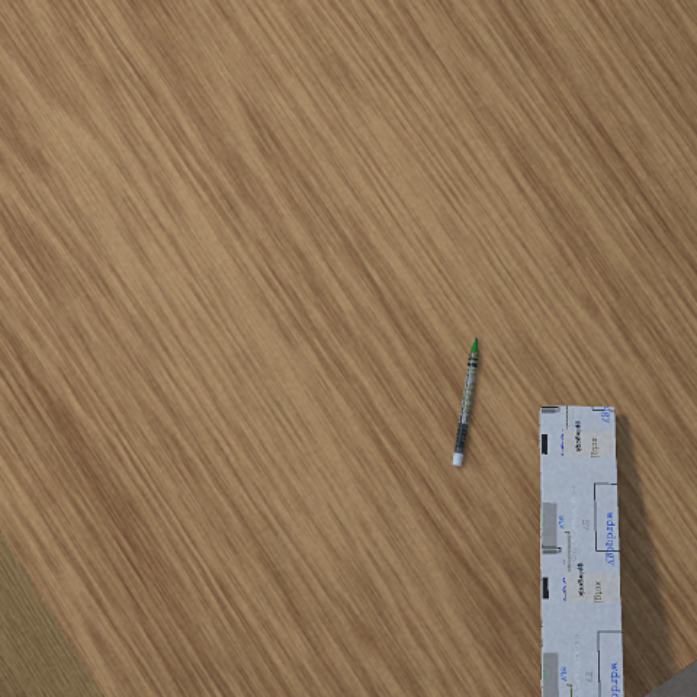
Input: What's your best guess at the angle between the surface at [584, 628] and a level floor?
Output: 16°
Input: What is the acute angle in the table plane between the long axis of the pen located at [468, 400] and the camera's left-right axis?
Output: 81°
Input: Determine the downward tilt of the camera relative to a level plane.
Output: 83°
